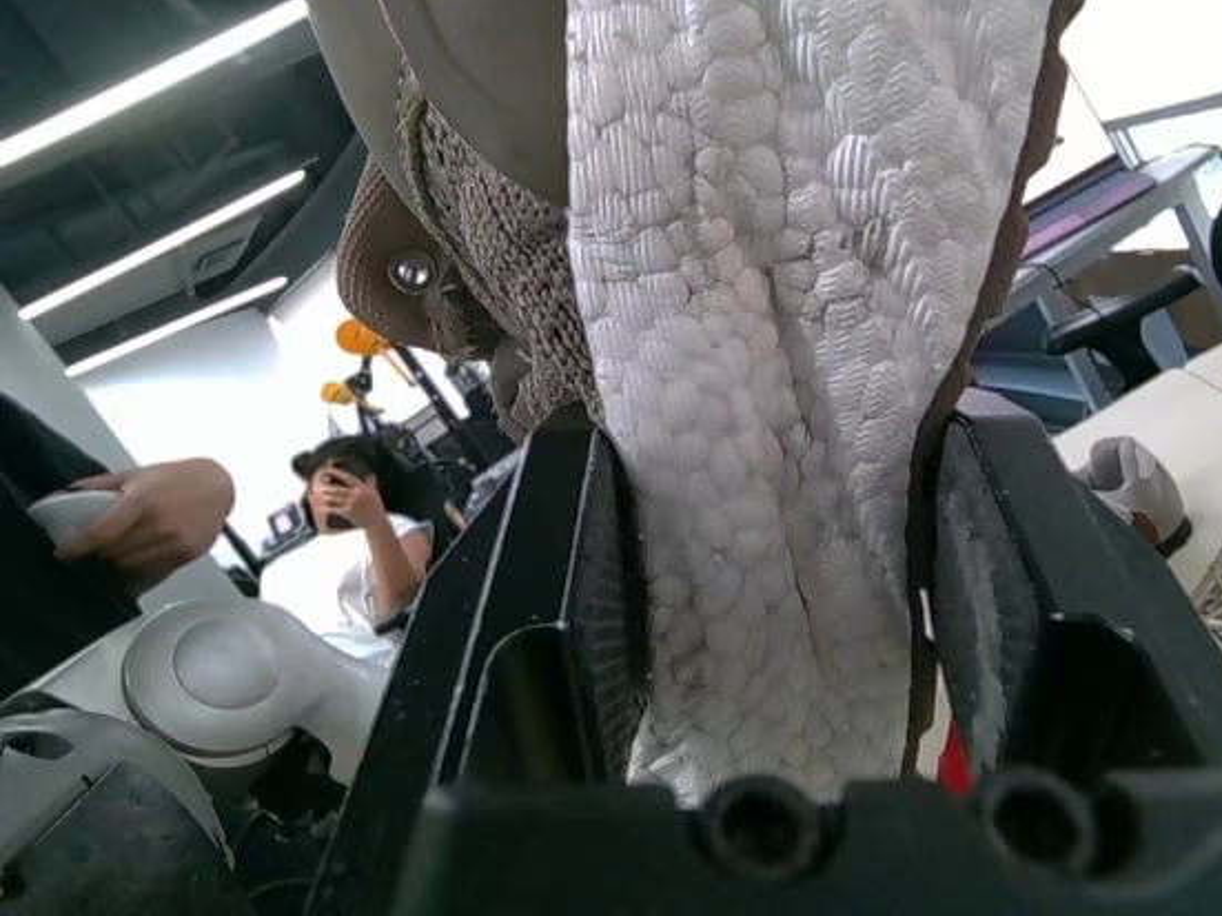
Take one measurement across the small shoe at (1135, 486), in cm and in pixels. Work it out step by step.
Real size ~ 7.2 cm
Edge pixels: (1094, 447), (1188, 535)
Apparent size = sqrt((1188 - 1094)**2 + (535 - 447)**2) = 129 px
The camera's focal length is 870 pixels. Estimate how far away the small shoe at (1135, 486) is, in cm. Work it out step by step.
Distance = focal length * real size / apparent size = 870 * 7.2 / 129 = 48.6 cm
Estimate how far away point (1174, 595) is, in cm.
6.6
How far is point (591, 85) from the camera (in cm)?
7.6
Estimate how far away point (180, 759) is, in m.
0.27
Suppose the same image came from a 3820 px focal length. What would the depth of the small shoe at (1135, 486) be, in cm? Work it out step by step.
Distance = focal length * real size / apparent size = 3820 * 7.2 / 129 = 213.2 cm
